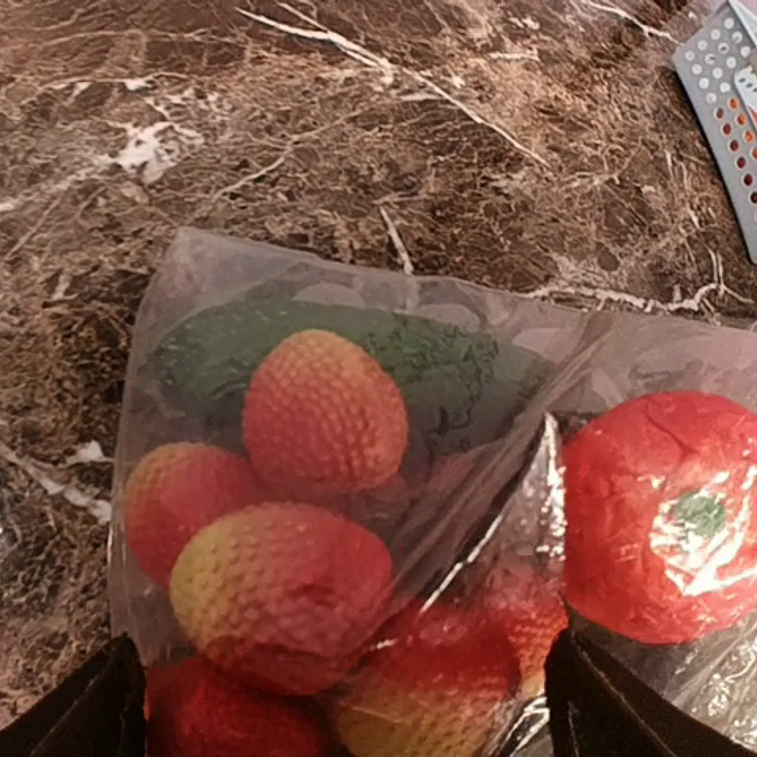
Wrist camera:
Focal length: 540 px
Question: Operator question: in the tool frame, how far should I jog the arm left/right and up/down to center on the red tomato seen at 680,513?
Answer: Right 7.0 cm, up 2.2 cm.

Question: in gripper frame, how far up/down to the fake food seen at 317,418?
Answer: Up 3.3 cm.

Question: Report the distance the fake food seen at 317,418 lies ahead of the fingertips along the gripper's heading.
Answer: 3.9 cm.

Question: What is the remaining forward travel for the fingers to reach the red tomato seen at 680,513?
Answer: 1.4 cm.

